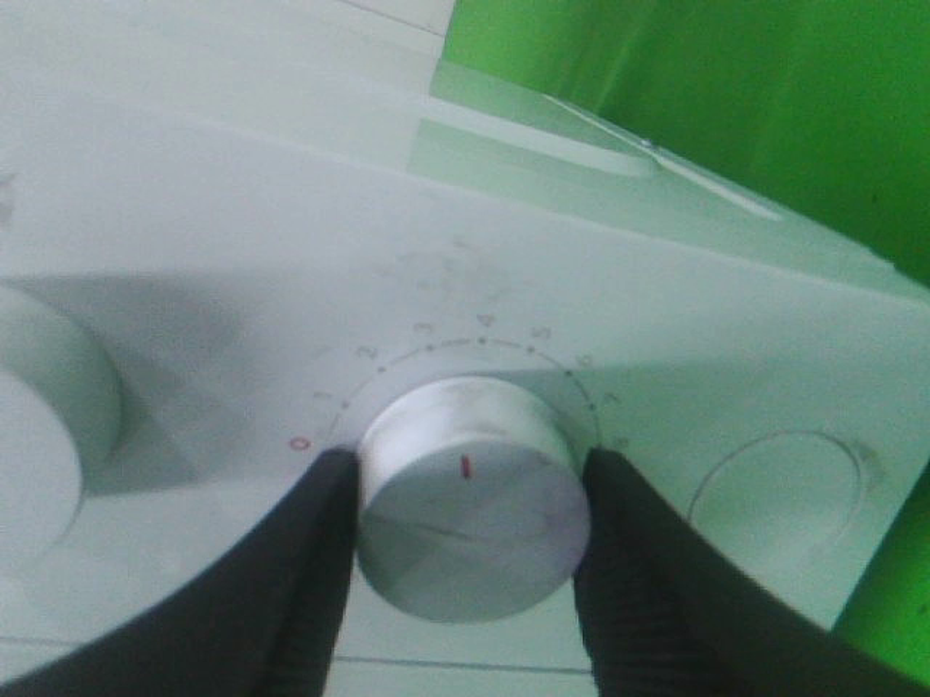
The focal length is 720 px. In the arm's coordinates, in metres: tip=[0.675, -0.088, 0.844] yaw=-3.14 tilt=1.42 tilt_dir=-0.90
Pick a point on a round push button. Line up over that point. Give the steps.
Round push button: at (785, 501)
Going straight down, the gripper lands at: (763, 532)
Offset right in the image ~ 0.001 m
Offset up in the image ~ 0.005 m
Image right, in the arm's axes = (cos(yaw), sin(yaw)) = (cos(-3.14), sin(-3.14)) = (-1.000, -0.002)
Image up, in the arm's axes = (-sin(yaw), cos(yaw)) = (0.002, -1.000)
Move = offset right * image right + offset up * image up = 0.001 * (-1.000, -0.002) + 0.005 * (0.002, -1.000) = (-0.001, -0.005) m
New position = tip + move = (0.675, -0.088) + (-0.001, -0.005) = (0.674, -0.093) m
Length of the move = sqrt((-0.001)**2 + (-0.005)**2) = 0.005 m
Lined up before moving (within 0.02 m)? 0.005 < 0.02, so yes
